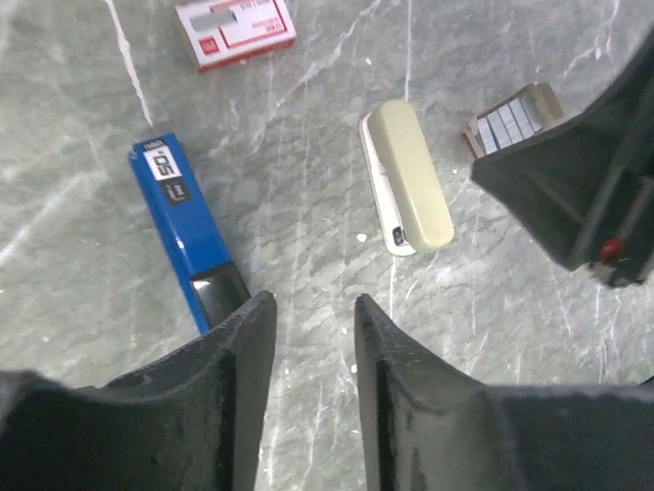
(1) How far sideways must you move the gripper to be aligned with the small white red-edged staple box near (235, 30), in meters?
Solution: 0.057 to the left
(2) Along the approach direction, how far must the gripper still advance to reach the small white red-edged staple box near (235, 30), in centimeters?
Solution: 20.1
